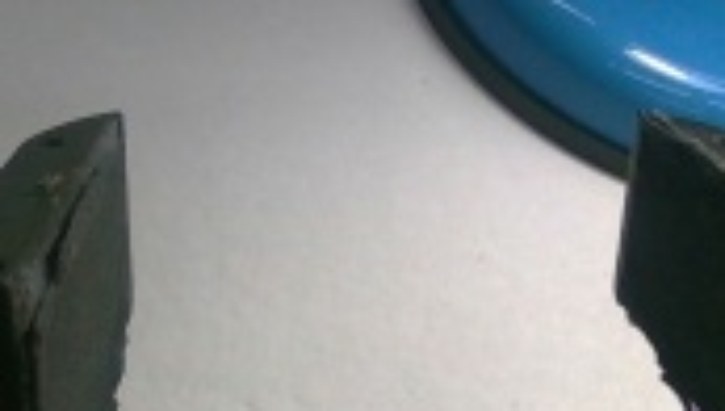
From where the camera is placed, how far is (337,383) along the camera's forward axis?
0.520 feet

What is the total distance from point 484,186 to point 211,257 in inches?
2.43

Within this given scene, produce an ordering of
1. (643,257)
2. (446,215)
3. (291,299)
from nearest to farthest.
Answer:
(643,257)
(291,299)
(446,215)

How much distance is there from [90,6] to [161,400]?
91mm

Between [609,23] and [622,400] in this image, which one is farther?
[609,23]

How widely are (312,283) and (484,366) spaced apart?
1.36 inches

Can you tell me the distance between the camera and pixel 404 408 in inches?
6.28

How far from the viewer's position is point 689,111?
0.650ft

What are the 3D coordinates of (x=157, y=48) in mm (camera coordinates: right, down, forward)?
(-44, -34, 190)

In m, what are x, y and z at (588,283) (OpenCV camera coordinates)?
(0.045, 0.015, 0.187)

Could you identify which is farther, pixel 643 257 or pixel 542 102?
pixel 542 102

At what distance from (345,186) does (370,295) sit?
0.081ft

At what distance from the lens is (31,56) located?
0.591 ft

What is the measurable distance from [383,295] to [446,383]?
20 mm

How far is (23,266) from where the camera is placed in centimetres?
6.8

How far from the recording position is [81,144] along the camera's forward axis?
89 mm

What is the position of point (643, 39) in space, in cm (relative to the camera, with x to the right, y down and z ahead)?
(6.0, -3.6, 20.1)

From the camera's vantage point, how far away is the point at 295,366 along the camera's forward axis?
15.8cm

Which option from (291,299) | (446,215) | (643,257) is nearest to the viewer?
(643,257)

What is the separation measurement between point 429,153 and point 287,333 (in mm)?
55

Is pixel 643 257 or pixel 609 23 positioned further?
pixel 609 23

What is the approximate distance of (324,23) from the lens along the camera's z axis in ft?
0.687

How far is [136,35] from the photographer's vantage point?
191mm
